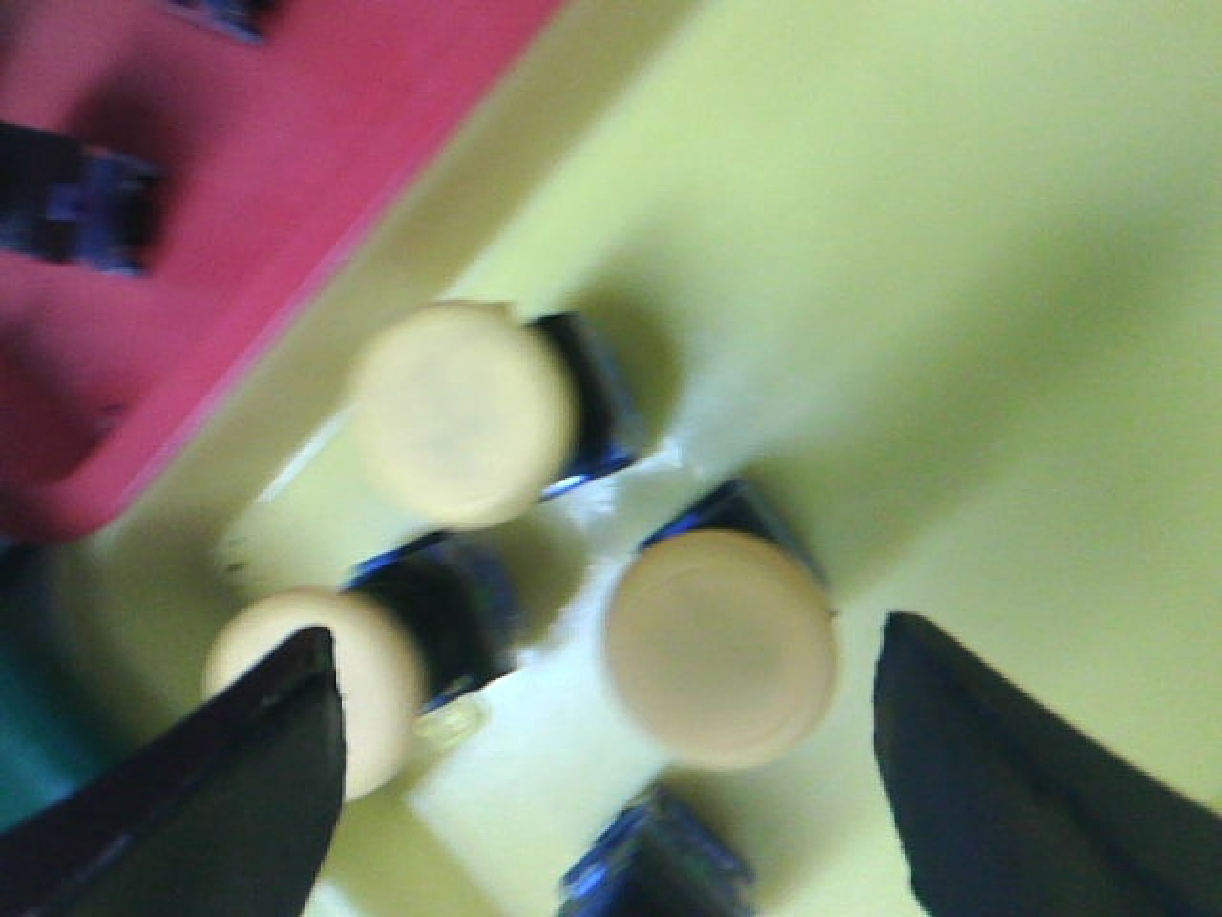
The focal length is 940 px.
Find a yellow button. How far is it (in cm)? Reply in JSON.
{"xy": [718, 650], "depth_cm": 15.8}
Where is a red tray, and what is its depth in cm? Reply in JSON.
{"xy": [287, 142], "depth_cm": 23.6}
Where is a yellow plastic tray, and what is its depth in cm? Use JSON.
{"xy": [892, 249], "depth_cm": 21.2}
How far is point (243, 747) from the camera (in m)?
0.085
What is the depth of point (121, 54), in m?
0.243
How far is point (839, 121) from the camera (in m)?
0.212
